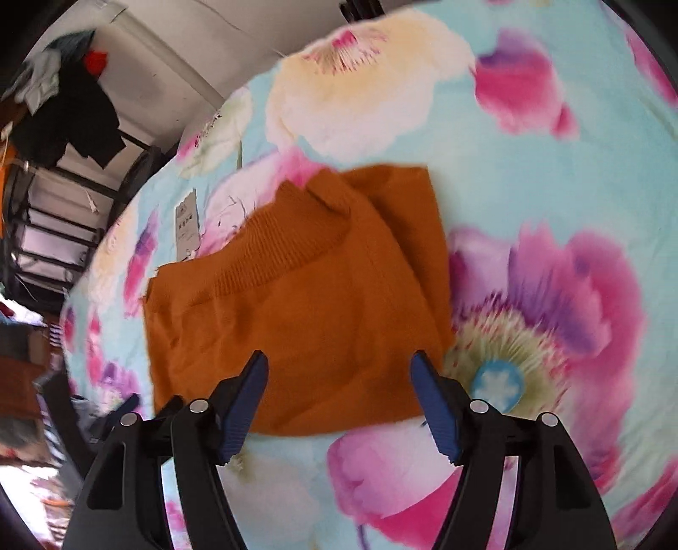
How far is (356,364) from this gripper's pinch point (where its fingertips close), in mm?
28

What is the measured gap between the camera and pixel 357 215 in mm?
160

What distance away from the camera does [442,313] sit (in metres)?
0.136

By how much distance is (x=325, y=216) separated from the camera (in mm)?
172

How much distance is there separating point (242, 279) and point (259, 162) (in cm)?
12.6

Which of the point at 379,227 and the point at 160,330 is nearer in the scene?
the point at 379,227

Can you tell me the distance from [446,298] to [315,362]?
0.088 meters

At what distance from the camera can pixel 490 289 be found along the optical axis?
5.53 inches

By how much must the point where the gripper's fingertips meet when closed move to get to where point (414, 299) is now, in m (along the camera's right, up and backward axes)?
(0.038, 0.030, -0.005)

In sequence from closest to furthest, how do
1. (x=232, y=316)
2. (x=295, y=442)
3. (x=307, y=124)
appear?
1. (x=295, y=442)
2. (x=232, y=316)
3. (x=307, y=124)

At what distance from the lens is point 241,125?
0.242m

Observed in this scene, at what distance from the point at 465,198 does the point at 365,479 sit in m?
0.204

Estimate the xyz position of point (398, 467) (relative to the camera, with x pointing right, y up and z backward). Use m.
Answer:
(0.038, -0.118, -0.138)

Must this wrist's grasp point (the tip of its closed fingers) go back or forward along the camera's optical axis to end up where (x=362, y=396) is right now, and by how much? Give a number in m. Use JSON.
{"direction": "forward", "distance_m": 0.022}

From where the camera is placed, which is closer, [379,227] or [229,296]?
[379,227]

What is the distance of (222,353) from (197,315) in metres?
0.046

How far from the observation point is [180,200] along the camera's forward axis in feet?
0.912

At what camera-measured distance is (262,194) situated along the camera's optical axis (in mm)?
225

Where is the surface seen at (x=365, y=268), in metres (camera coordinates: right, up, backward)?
(0.014, 0.011, -0.153)

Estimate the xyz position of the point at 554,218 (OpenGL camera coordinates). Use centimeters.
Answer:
(13.9, 4.6, -12.4)

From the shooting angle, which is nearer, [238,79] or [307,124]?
[307,124]

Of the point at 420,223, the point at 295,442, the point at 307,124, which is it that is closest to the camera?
the point at 420,223

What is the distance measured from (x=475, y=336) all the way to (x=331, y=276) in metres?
0.098

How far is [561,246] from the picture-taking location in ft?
0.394

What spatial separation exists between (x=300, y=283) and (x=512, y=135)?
0.194 metres

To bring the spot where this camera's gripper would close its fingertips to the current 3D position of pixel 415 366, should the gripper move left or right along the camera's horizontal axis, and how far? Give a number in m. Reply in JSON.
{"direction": "right", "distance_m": 0.031}

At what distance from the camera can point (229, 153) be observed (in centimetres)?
24.7
